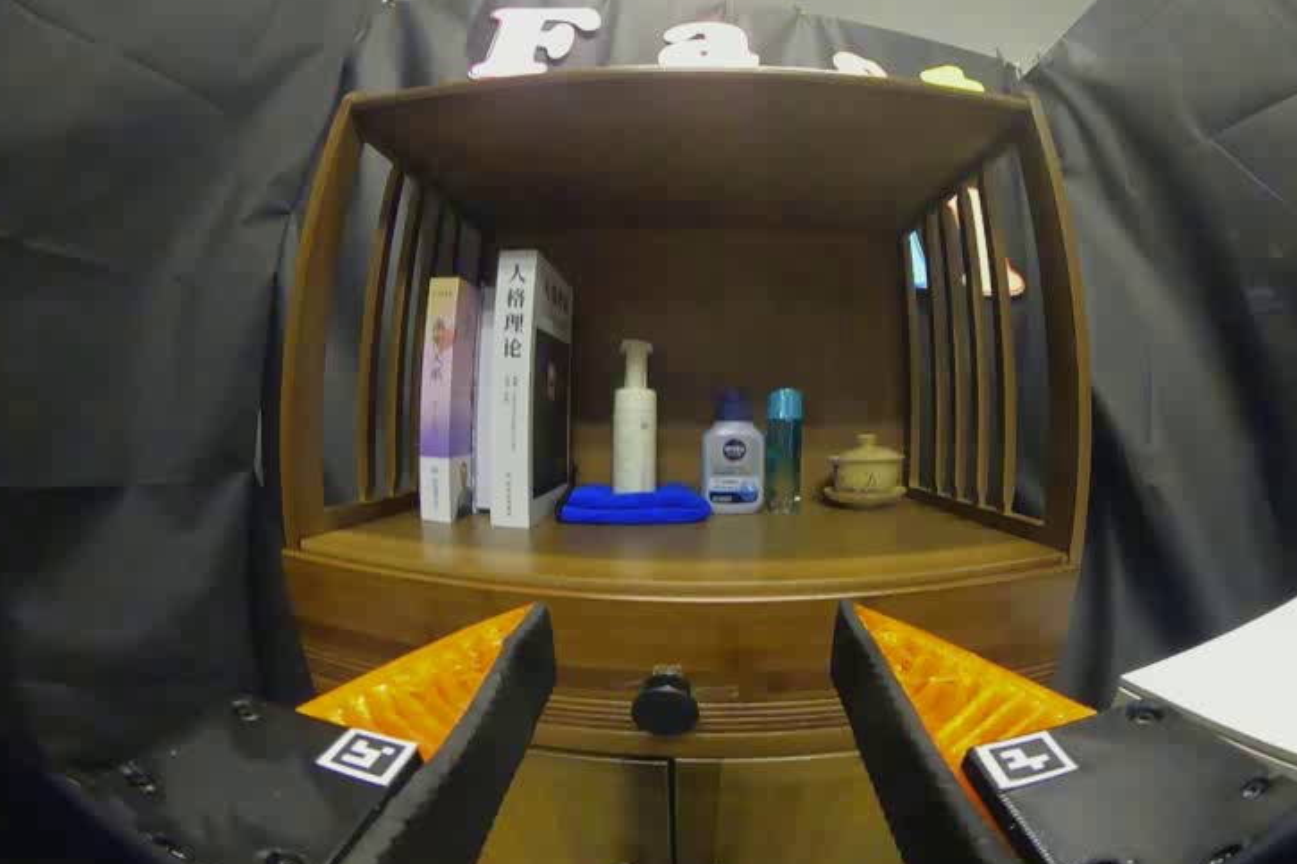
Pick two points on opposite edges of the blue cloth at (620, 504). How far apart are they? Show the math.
True size ≈ 13.3 cm
Edges: (560, 504), (709, 504)
Apparent size = 709 - 560 = 149 px
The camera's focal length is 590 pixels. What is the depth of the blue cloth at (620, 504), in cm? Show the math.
Distance = focal length * true size / apparent size = 590 * 13.3 / 149 = 52.7 cm
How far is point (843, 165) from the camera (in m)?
0.501
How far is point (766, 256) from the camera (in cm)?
70.7
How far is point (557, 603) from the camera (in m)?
0.306
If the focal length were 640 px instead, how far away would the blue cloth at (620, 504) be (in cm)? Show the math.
Distance = focal length * true size / apparent size = 640 * 13.3 / 149 = 57.1 cm
